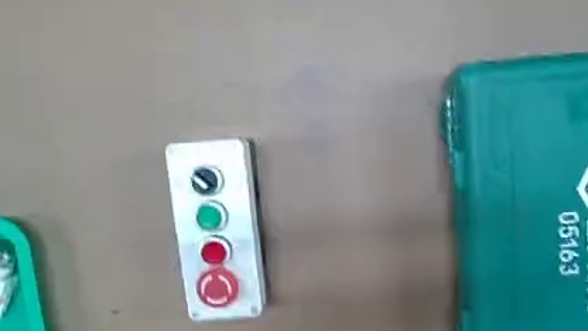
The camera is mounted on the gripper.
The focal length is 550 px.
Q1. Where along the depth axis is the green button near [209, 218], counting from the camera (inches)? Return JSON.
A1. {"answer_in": 19.7}

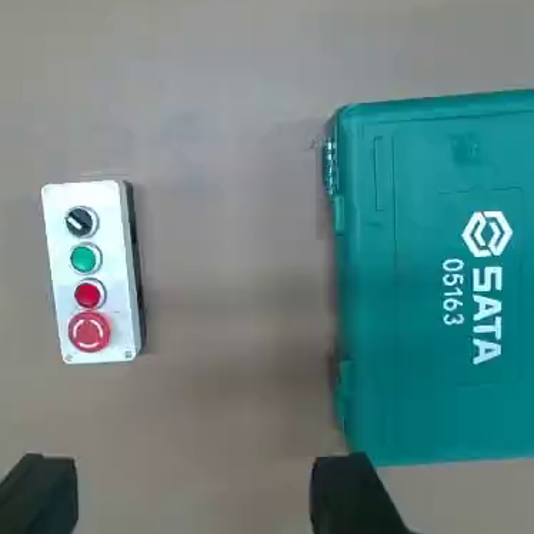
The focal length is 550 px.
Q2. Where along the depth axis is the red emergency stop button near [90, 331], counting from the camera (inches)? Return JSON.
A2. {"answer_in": 19.9}

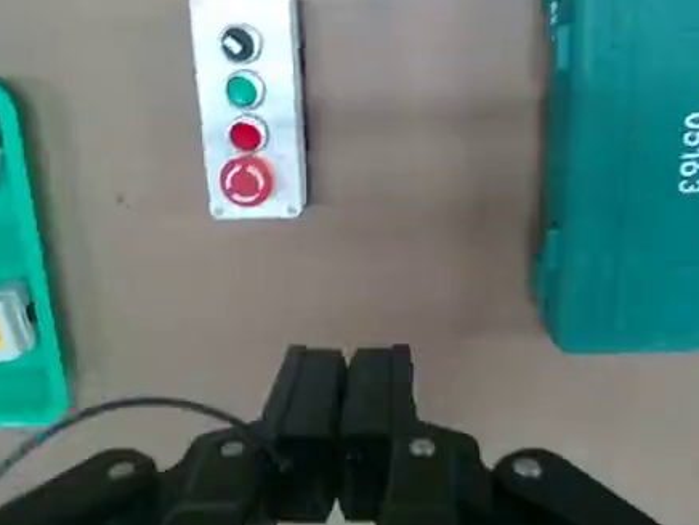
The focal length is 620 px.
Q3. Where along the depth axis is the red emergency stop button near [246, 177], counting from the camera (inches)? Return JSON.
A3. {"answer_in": 18.0}

